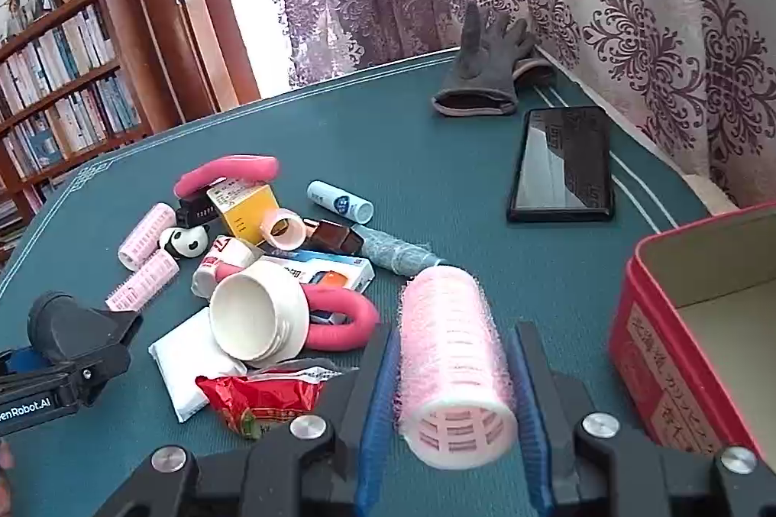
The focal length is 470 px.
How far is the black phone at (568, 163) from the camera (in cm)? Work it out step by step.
Real size ~ 7.7 cm
Edges: (515, 165), (610, 162)
Size in pixels = sqrt((610 - 515)**2 + (165 - 162)**2) = 95 px
Depth = focal length * real size / size in pixels = 470 * 7.7 / 95 = 38.1 cm
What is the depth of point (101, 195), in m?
0.514
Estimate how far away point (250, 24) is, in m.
2.622
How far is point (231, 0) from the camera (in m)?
2.260
